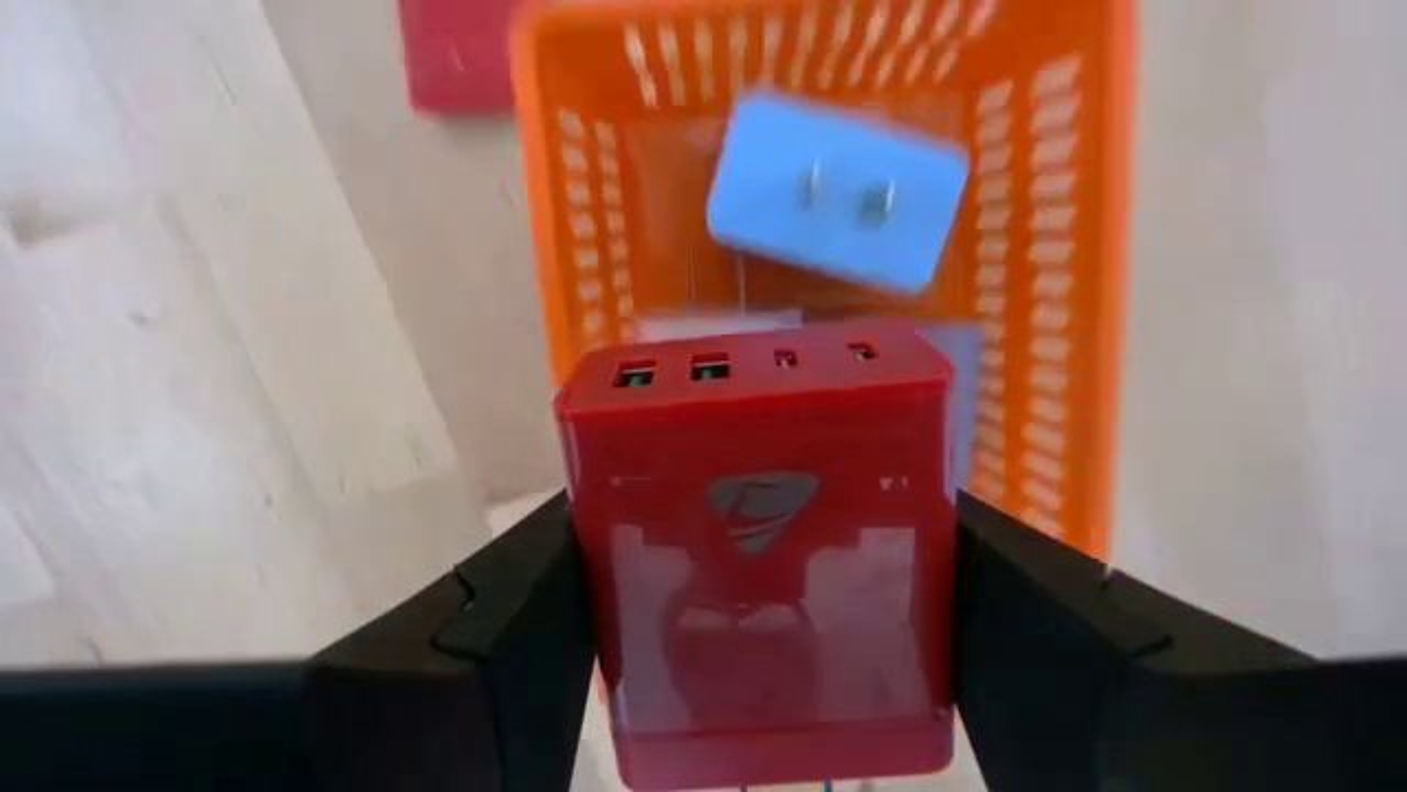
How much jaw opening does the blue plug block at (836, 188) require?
I'd estimate 29 mm.
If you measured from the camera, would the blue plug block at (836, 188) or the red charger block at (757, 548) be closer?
The red charger block, it seems.
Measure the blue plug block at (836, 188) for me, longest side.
around 46 mm
